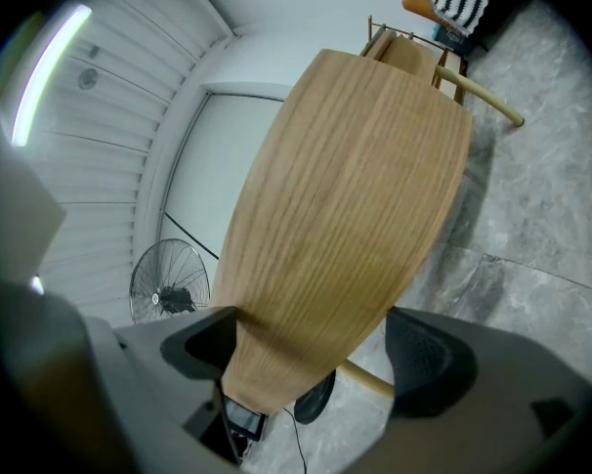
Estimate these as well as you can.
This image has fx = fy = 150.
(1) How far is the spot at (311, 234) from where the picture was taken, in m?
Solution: 0.067 meters
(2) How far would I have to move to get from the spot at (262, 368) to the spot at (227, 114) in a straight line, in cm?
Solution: 213.0 centimeters
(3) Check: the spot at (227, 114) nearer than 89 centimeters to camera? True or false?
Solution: false
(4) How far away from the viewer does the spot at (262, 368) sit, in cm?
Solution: 9.2 centimeters
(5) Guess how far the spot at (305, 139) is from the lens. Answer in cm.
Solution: 6.3 centimeters
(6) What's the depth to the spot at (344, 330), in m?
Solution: 0.071 meters
